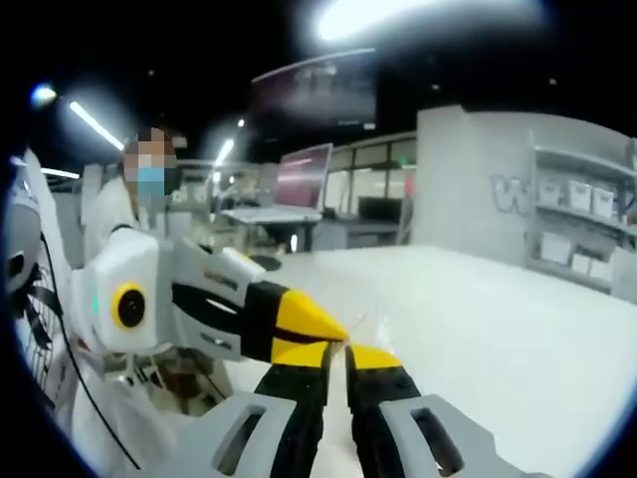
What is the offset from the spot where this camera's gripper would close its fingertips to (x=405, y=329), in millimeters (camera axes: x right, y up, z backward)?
(100, -70, -162)

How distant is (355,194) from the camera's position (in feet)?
14.134

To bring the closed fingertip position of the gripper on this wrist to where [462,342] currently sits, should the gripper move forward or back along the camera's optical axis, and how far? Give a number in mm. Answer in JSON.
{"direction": "forward", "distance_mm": 116}

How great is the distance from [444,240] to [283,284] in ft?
8.584

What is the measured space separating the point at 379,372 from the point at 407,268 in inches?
24.46

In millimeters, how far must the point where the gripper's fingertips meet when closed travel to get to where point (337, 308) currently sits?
225

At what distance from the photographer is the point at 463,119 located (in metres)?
2.079

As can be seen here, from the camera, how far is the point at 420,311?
350 mm

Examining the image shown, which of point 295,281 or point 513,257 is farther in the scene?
point 513,257

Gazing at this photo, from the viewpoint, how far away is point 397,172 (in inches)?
139.52

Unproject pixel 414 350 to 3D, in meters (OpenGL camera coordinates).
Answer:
(0.107, -0.134, -0.235)

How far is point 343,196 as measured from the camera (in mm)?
4543

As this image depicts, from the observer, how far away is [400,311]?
34.8 cm

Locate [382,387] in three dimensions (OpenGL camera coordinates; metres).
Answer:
(0.019, -0.053, -0.064)

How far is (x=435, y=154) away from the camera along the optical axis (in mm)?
2448

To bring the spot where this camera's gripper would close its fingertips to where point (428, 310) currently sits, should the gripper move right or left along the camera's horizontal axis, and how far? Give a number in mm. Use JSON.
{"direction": "right", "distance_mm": 169}

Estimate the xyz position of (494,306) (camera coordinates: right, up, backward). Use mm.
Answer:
(366, -135, -359)

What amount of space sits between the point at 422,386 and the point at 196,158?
17.259ft

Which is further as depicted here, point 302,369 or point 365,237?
point 365,237

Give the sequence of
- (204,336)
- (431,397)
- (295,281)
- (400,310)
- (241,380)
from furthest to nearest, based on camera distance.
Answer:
(295,281) > (400,310) > (241,380) > (204,336) > (431,397)

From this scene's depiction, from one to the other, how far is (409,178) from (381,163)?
1.290 meters

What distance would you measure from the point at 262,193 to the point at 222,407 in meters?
5.019

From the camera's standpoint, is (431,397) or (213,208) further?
(213,208)

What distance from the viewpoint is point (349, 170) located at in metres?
4.375

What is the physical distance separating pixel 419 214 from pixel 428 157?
82.3cm

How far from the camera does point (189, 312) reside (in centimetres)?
12.0

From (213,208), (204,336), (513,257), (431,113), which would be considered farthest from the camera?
(213,208)
